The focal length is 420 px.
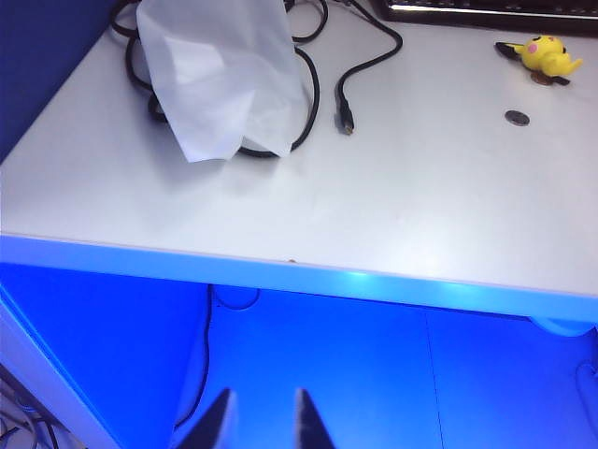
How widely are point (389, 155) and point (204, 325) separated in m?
0.864

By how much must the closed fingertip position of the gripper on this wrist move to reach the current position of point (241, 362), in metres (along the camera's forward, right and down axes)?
(0.899, -0.144, 0.282)

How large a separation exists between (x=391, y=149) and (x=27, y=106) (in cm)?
23.6

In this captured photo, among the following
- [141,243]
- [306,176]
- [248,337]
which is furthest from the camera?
[248,337]

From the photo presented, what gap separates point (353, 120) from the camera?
0.314 meters

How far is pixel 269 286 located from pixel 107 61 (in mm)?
230

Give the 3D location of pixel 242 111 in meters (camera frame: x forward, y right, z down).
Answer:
(0.238, -0.036, -0.064)

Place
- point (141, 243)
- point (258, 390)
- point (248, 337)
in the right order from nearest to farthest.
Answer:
point (141, 243) < point (258, 390) < point (248, 337)

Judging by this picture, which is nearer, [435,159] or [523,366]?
[435,159]

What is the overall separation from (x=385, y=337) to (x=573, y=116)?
32.32 inches

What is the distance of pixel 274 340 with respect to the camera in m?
1.038

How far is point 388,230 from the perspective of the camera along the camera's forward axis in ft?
0.804

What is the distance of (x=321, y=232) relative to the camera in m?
0.239

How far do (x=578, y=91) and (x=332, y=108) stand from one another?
0.232 meters

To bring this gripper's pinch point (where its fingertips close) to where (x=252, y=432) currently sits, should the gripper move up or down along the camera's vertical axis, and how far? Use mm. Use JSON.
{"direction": "down", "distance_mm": 398}

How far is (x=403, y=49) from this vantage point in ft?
1.305

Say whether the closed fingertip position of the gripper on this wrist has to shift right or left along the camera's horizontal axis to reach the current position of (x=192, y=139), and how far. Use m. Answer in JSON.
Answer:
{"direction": "left", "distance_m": 0.052}

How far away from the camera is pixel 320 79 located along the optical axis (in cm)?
34.7

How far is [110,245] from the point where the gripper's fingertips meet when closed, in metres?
0.155

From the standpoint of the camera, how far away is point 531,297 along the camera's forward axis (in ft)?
0.753

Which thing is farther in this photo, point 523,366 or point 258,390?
point 523,366

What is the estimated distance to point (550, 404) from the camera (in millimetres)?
1007

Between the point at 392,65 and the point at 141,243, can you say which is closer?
the point at 141,243

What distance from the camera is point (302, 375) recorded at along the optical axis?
986 millimetres

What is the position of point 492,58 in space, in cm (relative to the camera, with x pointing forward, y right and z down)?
(40.3, 17.6, -15.8)

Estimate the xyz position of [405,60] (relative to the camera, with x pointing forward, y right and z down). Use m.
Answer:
(0.383, 0.088, -0.148)

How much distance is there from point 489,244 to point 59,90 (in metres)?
0.303
